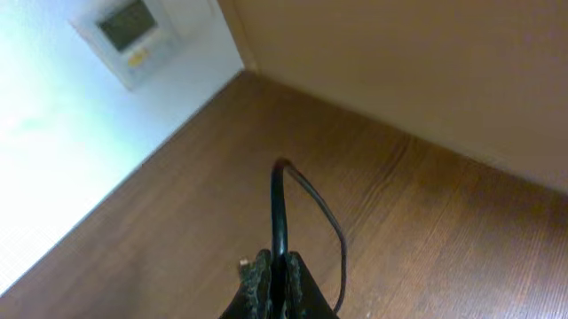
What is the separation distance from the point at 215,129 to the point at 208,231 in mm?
217

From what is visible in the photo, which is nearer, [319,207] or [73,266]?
[319,207]

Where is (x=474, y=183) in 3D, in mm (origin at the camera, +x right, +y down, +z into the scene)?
(282, 37, 417)

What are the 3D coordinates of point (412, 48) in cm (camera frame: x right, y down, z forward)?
(17.4, -14.7, 38.1)

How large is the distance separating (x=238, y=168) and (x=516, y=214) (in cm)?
42.1

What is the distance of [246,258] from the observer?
42.5 centimetres

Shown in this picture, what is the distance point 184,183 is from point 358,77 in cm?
36.0

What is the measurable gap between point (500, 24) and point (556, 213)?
0.262m

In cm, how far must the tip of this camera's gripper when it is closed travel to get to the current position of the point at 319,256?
33.2

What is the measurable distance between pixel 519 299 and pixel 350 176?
9.93 inches

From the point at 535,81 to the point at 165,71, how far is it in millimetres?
551

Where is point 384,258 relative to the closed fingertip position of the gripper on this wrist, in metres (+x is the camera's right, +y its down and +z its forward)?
(0.139, 0.100, 0.291)

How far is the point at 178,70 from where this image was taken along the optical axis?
0.559 metres

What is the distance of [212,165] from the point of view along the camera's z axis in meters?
0.538

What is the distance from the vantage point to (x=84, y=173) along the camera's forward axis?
50.4 cm

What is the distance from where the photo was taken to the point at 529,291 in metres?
0.334

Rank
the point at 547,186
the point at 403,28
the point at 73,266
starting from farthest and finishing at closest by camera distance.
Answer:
the point at 73,266
the point at 547,186
the point at 403,28

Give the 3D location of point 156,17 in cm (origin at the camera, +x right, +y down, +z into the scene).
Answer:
(-20.7, -23.5, 47.4)

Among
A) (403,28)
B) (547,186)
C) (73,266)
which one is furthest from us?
(73,266)

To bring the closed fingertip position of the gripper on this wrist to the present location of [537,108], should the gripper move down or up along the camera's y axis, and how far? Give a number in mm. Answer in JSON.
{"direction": "up", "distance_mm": 94}

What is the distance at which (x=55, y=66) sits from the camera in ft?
1.332

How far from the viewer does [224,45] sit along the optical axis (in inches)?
24.14

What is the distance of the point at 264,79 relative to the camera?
2.114ft

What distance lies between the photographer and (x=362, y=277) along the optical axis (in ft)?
1.240

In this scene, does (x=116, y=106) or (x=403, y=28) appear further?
(x=116, y=106)

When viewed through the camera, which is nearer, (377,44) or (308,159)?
(377,44)

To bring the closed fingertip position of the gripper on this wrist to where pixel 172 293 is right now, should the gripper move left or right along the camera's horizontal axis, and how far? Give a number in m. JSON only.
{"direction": "left", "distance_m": 0.159}
